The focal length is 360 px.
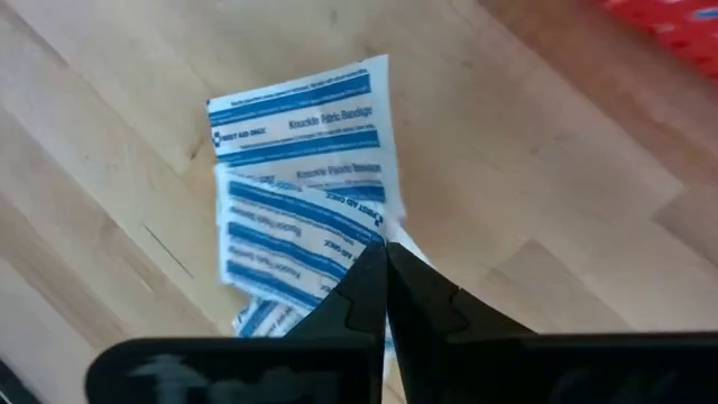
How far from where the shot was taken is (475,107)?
0.130 m

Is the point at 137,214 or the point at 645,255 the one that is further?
the point at 137,214

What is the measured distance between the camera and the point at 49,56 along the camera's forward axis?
18.0 cm

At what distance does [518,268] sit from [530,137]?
4.8 cm

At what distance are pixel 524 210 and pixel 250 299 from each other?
123 millimetres

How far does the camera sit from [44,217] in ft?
0.655

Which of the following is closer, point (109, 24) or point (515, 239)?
point (515, 239)

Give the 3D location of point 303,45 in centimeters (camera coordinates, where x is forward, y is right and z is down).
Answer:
(14.3, -2.1, -6.1)

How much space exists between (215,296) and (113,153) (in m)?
0.087

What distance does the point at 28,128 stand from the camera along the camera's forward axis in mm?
192

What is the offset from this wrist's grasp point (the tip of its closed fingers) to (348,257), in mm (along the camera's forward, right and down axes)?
(42, -14, 5)

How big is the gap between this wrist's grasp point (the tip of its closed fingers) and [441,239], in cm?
3.9

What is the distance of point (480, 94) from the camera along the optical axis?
12.9cm

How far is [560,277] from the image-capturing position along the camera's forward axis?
5.21 inches

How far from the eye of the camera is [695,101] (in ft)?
0.370

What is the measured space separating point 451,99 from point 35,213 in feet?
0.750

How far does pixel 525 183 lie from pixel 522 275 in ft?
0.114

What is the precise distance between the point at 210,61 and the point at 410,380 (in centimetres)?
14.6

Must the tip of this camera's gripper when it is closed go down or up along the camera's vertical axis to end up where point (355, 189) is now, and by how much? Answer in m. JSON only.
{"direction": "up", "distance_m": 0.024}

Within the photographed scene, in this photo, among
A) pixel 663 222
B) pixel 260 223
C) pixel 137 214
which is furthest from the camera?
pixel 137 214

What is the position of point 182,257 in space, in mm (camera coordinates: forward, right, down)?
(178, -86, 27)

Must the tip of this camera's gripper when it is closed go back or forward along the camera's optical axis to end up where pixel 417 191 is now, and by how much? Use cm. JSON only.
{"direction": "forward", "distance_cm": 3.2}

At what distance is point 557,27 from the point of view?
0.390ft

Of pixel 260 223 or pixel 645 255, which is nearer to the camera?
pixel 645 255

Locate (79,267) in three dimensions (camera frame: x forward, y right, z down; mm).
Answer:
(199, -153, 36)

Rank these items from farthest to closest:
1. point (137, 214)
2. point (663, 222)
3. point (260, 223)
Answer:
1. point (137, 214)
2. point (260, 223)
3. point (663, 222)

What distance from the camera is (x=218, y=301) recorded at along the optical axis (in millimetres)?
177
